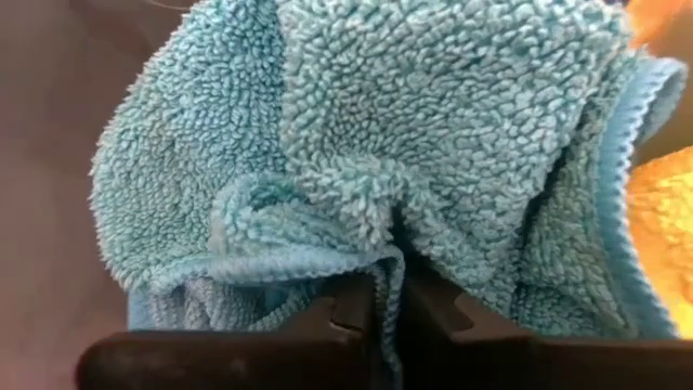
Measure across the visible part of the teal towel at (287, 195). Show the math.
Actual size ≈ 13.1 cm
Edges: (91, 195), (624, 195)
Size in the image = 624 - 91 = 533 px
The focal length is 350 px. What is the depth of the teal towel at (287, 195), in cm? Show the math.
Distance from the camera = focal length * actual size / size in the image = 350 * 13.1 / 533 = 8.6 cm
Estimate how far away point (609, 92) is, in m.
0.073
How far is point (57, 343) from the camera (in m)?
0.148
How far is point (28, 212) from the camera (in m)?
0.152
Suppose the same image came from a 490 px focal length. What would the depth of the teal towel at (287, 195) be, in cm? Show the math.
Distance from the camera = focal length * actual size / size in the image = 490 * 13.1 / 533 = 12.0 cm
